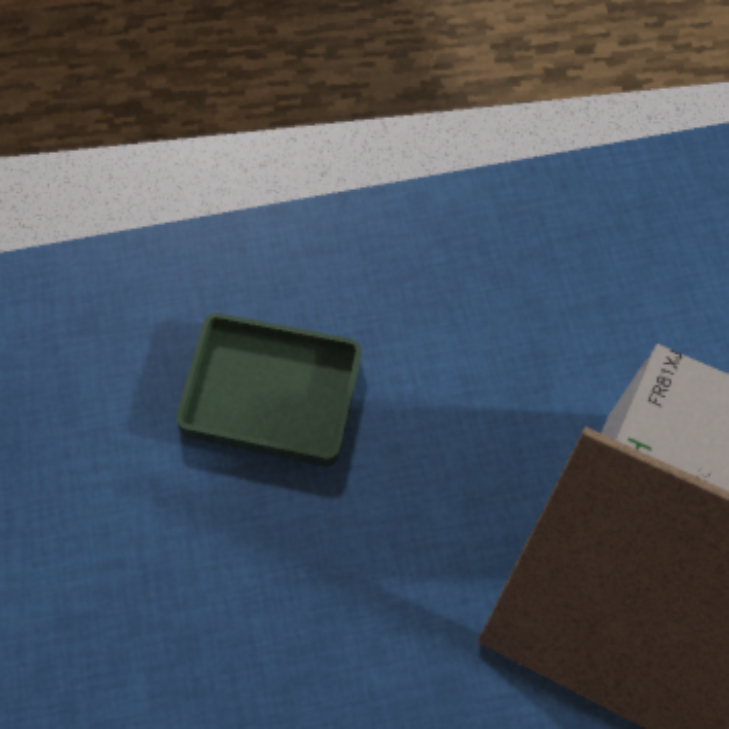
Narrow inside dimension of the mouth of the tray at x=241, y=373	2.2 inches
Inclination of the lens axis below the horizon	66°
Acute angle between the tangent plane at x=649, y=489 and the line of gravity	41°
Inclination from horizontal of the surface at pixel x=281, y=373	0°
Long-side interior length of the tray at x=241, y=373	2.8 inches
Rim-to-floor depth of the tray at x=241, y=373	0.4 inches
